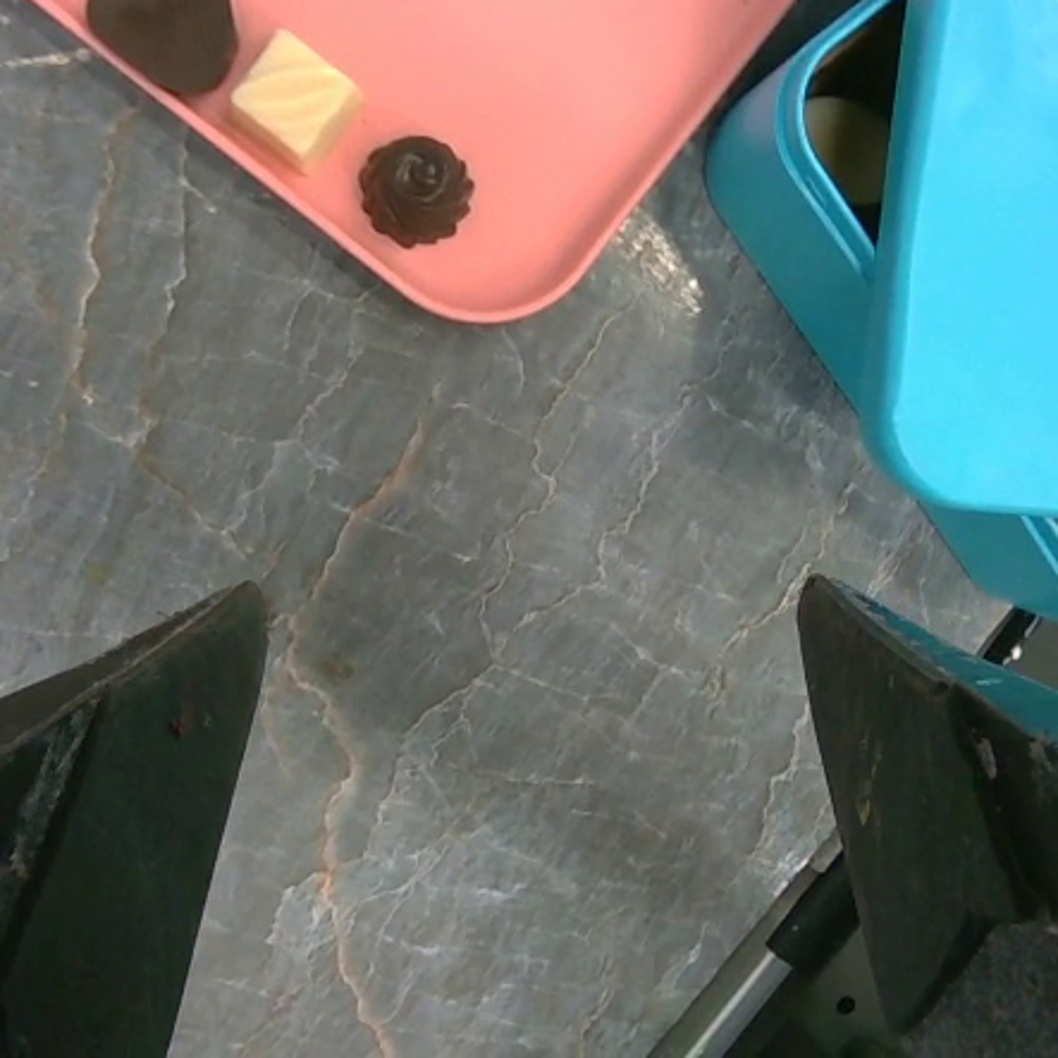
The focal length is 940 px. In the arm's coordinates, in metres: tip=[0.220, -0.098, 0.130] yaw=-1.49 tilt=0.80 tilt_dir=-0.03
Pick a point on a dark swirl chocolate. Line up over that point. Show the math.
Dark swirl chocolate: pixel (414, 180)
Where the gripper would land: (487, 517)
Error right in the picture: about -0.020 m
Error up in the picture: about 0.090 m
Picture right, in the arm's axes = (cos(yaw), sin(yaw)) = (cos(-1.49), sin(-1.49)) = (0.081, -0.997)
Picture up, in the arm's axes = (-sin(yaw), cos(yaw)) = (0.997, 0.081)
Move = error right * picture right + error up * picture up = -0.020 * (0.081, -0.997) + 0.090 * (0.997, 0.081) = (0.088, 0.027) m
New position = tip + move = (0.220, -0.098) + (0.088, 0.027) = (0.308, -0.071) m
Length of the move = sqrt(0.088^2 + 0.027^2) = 0.092 m
Lined up to begin with (within 0.02 m)? 0.092 >= 0.02, so no
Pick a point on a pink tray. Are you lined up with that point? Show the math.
Pink tray: pixel (562, 44)
Where the gripper would land: (487, 517)
Error right in the picture: about 0.022 m
Error up in the picture: about 0.131 m
Picture right, in the arm's axes = (cos(yaw), sin(yaw)) = (cos(-1.49), sin(-1.49)) = (0.081, -0.997)
Picture up, in the arm's axes = (-sin(yaw), cos(yaw)) = (0.997, 0.081)
Move = error right * picture right + error up * picture up = 0.022 * (0.081, -0.997) + 0.131 * (0.997, 0.081) = (0.132, -0.011) m
New position = tip + move = (0.220, -0.098) + (0.132, -0.011) = (0.352, -0.109) m
Length of the move = sqrt(0.132^2 + (-0.011)^2) = 0.132 m
Lined up (within 0.02 m)? 0.132 >= 0.02, so no
